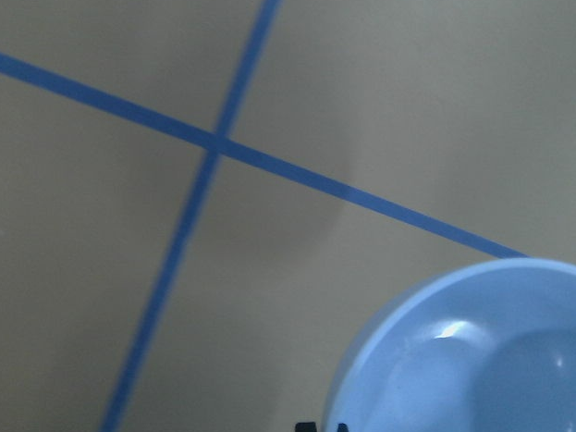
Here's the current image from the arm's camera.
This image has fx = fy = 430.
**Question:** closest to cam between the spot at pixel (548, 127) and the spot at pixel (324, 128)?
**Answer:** The spot at pixel (324, 128)

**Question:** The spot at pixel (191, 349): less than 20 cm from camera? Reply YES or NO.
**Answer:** NO

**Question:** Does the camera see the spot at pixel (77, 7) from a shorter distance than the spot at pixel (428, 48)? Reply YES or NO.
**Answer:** YES

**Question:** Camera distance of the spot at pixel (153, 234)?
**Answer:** 25.3 cm

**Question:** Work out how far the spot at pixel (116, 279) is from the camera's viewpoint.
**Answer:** 25.1 cm

